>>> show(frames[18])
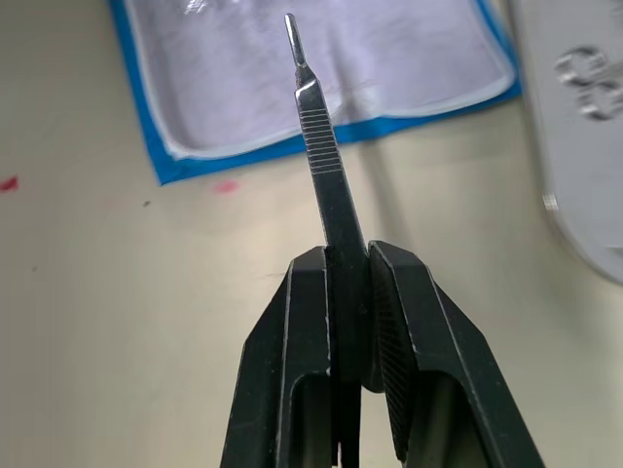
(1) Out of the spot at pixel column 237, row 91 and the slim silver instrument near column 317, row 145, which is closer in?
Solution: The slim silver instrument near column 317, row 145.
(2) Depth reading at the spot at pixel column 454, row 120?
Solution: 7.4 inches.
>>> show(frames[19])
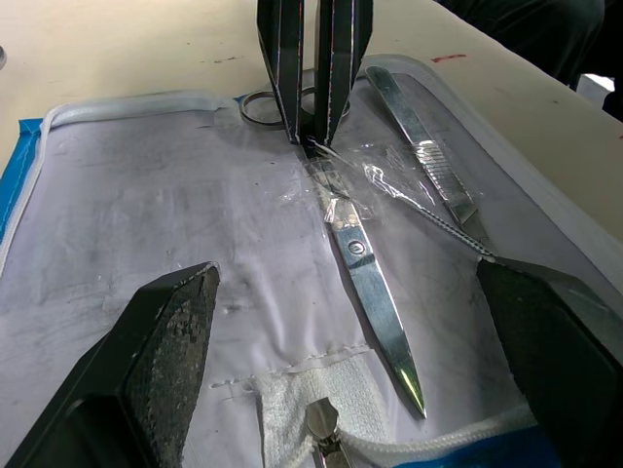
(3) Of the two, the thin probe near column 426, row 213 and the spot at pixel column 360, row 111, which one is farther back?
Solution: The spot at pixel column 360, row 111.
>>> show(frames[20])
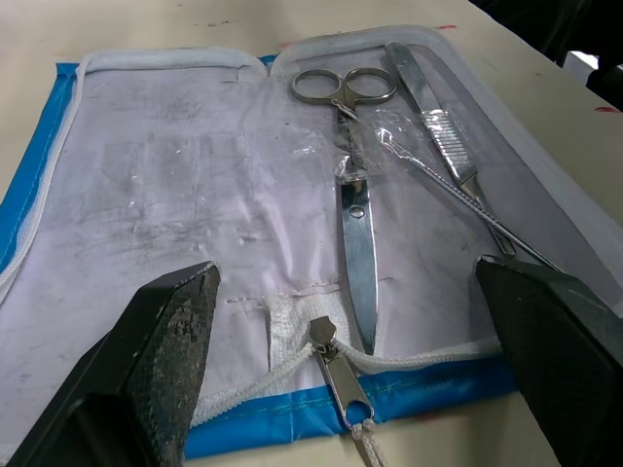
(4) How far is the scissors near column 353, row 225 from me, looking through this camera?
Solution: 4.4 inches.
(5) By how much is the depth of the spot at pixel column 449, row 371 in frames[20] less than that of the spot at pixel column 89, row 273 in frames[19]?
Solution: 0.8 inches.
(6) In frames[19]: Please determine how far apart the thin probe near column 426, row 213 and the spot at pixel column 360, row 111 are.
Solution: 2.4 inches.
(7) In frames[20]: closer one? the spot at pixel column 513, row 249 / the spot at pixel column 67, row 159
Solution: The spot at pixel column 513, row 249.
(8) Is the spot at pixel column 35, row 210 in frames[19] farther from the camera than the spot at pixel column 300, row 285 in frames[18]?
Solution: Yes.
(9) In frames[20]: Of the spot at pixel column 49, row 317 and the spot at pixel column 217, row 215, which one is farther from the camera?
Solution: The spot at pixel column 217, row 215.
